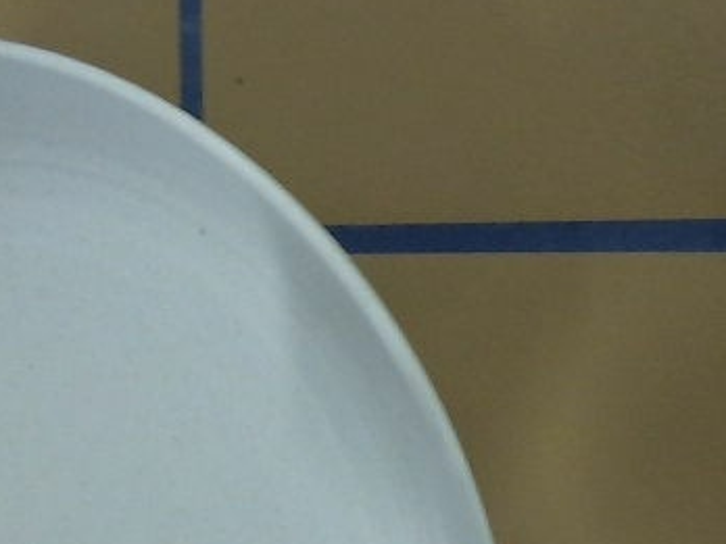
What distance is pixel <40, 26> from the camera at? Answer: 38.6 cm
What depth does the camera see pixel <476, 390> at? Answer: 32.0 cm
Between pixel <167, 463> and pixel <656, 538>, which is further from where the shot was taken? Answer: Pixel <656, 538>
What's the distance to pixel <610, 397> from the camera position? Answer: 30.1 cm
